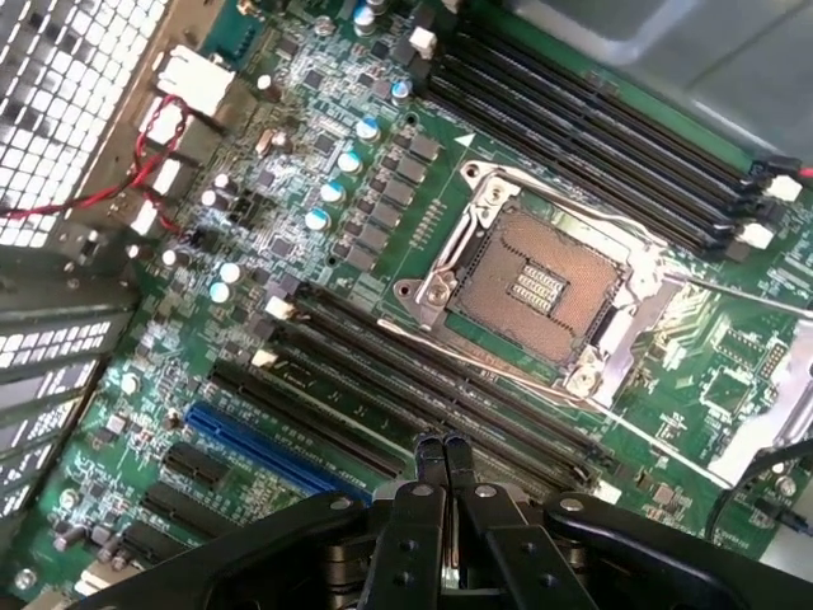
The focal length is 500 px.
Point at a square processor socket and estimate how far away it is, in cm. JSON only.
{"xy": [537, 286], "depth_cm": 20.6}
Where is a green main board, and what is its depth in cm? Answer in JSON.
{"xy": [729, 342], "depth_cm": 20.6}
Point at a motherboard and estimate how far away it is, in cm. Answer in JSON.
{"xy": [390, 254], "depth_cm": 20.7}
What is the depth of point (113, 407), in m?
0.214
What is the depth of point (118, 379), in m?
0.214
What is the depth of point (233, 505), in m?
0.216
